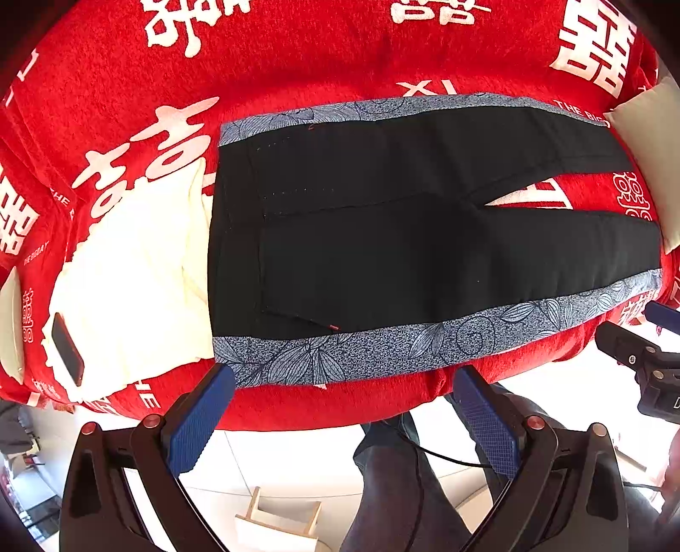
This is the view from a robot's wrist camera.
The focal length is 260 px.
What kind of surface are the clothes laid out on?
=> They are on a red fabric cover printed with white Chinese characters.
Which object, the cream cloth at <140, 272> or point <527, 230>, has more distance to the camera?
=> cream cloth at <140, 272>
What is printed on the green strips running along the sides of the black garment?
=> The strips are blue-grey rather than green, and they have a dark leaf and flower pattern.
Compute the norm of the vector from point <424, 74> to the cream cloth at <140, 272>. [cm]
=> 52.5
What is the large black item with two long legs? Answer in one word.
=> Trousers
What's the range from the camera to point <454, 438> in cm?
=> 70.0
